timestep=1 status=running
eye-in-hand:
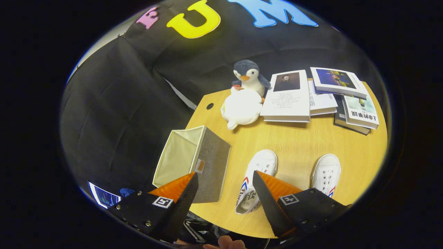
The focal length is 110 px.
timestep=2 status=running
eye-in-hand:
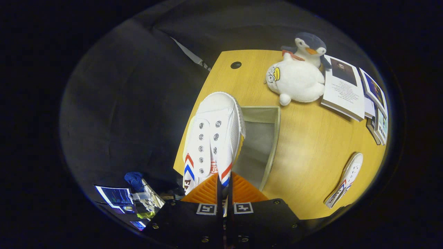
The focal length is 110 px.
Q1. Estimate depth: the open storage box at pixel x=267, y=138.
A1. Estimated at 33.1 centimeters.

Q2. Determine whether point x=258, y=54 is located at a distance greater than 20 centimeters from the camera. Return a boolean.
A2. true

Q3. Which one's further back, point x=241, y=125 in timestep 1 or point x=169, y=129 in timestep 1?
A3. Point x=169, y=129 in timestep 1 lies farther out.

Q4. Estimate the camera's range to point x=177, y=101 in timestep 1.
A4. Point x=177, y=101 in timestep 1 sits about 105.5 centimeters away.

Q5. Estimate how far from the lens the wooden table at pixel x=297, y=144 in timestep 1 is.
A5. The depth is 28.8 centimeters.

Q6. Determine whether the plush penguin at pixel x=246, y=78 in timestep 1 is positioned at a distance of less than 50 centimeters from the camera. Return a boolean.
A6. true

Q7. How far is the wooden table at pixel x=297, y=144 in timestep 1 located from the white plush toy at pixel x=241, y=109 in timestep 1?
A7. They're about 23.3 centimeters apart.

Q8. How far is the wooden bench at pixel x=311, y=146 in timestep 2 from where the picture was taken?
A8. About 27.1 centimeters.

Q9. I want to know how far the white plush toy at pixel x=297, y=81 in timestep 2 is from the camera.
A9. Looks like 23.3 centimeters.

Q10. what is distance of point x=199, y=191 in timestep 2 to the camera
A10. About 9.2 centimeters from the camera.

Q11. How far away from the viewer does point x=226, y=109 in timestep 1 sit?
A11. Estimated at 43.0 centimeters.

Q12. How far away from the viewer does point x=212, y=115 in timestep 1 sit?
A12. I'd estimate 64.4 centimeters.

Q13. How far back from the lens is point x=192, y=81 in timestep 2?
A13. Its depth is about 80.6 centimeters.

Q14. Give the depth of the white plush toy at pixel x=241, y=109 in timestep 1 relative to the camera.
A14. It's 38.9 centimeters away.

